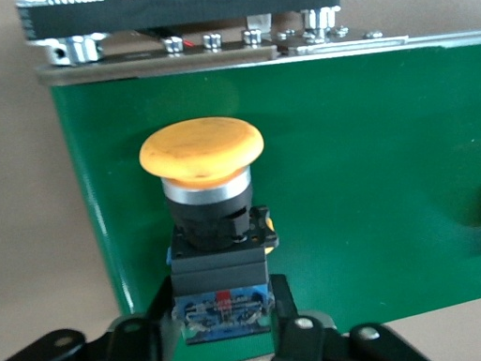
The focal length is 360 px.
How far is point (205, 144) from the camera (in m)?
0.114
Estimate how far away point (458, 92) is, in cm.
15.4
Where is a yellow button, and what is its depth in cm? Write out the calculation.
Position in the image: (202, 153)
Edge pixels: (140, 152), (261, 152)
Span in pixels = 261 - 140 = 121 px
Physical span ~ 3.8 cm
Depth = focal length * physical span / span in pixels = 360 * 3.8 / 121 = 11.3 cm
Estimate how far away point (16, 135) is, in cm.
18.7
